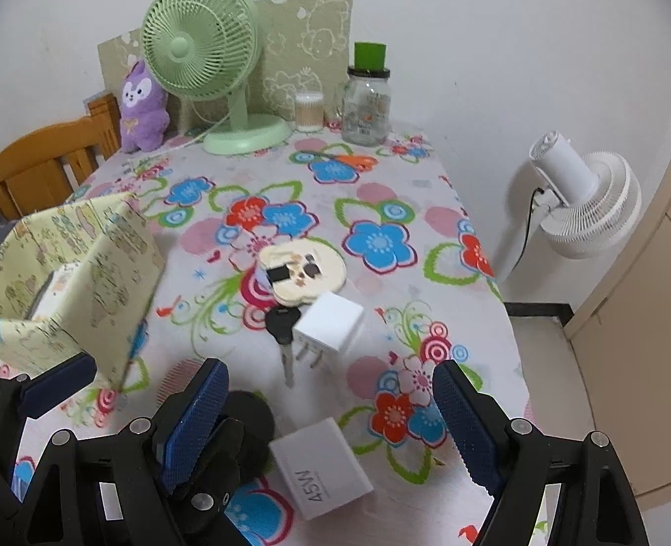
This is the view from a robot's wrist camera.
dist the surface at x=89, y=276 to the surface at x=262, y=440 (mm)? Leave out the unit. 171
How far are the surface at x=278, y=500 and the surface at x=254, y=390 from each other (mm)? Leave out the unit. 85
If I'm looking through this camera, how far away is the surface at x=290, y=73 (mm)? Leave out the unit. 529
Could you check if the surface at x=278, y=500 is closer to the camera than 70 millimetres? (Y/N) N
